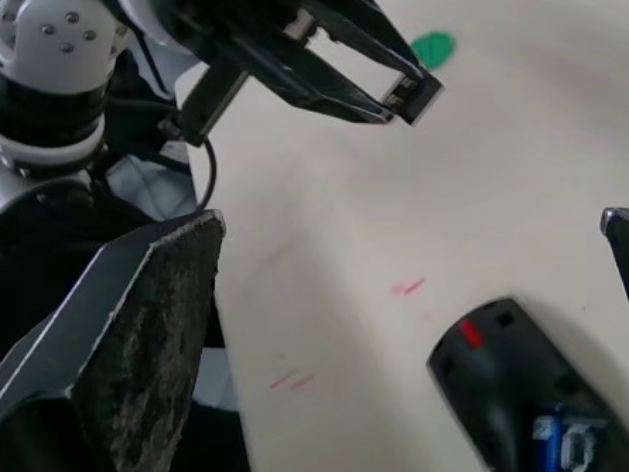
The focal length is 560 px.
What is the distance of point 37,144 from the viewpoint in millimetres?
314

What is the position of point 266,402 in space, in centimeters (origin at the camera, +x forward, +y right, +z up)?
(34.4, -2.8, -9.9)

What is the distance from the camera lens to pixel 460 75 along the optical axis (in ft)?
1.309

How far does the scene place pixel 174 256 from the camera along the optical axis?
0.081 m

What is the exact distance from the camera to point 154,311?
74 millimetres

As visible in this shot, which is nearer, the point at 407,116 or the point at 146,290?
the point at 146,290

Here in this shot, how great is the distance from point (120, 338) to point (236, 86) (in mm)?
146

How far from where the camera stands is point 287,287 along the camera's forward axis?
0.386m

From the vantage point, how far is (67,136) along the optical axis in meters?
0.315

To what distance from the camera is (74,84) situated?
28.3 centimetres

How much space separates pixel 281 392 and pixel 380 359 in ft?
0.222

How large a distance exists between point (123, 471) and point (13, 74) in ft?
0.857

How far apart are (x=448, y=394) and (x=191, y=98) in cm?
17.0

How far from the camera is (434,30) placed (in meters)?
0.446

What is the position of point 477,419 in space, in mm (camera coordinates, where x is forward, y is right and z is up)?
(238, 69, -78)

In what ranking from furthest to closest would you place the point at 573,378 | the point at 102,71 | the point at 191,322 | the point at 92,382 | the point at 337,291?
the point at 337,291 → the point at 102,71 → the point at 573,378 → the point at 191,322 → the point at 92,382

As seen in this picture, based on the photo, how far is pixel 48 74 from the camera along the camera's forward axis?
0.899ft

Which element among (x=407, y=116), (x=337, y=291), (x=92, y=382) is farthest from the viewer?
(x=337, y=291)

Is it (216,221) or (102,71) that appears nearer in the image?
(216,221)

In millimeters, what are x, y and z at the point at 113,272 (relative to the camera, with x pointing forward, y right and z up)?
(71, -25, -4)

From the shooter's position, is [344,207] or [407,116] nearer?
[407,116]

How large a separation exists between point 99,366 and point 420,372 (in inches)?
9.92

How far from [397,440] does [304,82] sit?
0.642 feet
